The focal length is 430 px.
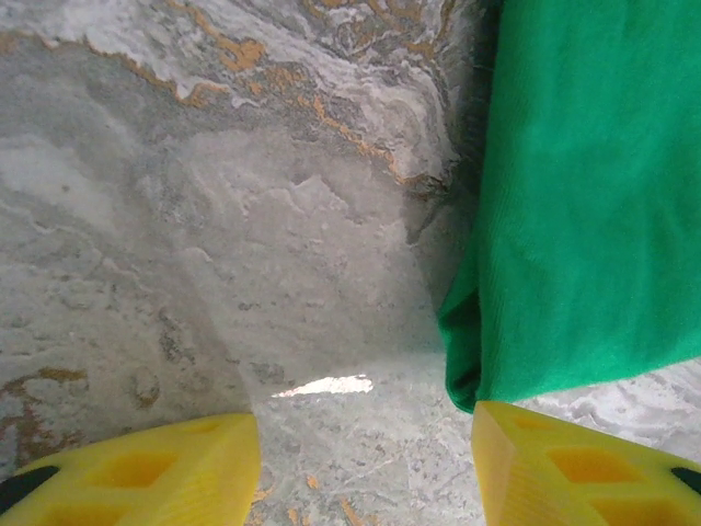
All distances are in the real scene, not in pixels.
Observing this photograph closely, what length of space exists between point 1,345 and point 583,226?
0.403 feet

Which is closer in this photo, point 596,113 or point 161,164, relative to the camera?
point 161,164

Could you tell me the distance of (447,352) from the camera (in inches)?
4.19

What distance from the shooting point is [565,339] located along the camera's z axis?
10.5cm

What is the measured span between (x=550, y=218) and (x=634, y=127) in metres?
0.041

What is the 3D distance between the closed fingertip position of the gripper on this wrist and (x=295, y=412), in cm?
1.5

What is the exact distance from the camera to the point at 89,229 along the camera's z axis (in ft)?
0.221

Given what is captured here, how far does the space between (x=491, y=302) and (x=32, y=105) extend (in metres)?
0.089

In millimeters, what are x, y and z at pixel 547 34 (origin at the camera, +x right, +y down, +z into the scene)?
(41, -49, 90)

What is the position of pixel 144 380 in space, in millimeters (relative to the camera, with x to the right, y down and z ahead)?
(-38, 21, 77)

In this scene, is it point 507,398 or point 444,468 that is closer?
point 507,398

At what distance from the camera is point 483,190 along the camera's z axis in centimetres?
9.4

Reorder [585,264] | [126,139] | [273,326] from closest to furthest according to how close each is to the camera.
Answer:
[126,139], [273,326], [585,264]

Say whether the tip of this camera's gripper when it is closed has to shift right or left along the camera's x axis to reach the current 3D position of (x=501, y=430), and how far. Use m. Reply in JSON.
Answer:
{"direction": "right", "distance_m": 0.025}

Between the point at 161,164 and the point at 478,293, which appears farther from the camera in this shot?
the point at 478,293

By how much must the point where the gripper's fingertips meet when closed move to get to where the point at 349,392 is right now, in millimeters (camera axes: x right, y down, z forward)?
(-3, -5, 8)

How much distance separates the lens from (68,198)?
0.065 metres

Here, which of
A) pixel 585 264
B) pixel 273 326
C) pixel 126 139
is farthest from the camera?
pixel 585 264

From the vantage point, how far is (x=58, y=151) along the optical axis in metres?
0.063

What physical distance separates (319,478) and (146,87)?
0.090 meters

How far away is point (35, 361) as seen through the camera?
0.068 meters

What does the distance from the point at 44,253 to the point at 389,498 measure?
0.331 ft

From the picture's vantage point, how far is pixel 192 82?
69mm

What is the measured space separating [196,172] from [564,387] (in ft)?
0.335

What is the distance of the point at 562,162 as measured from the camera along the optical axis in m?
0.102

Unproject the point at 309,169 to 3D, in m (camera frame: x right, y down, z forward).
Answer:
(-0.009, -0.018, 0.083)

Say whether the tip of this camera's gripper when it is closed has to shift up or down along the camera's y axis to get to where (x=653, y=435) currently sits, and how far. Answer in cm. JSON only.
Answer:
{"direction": "down", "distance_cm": 4.3}
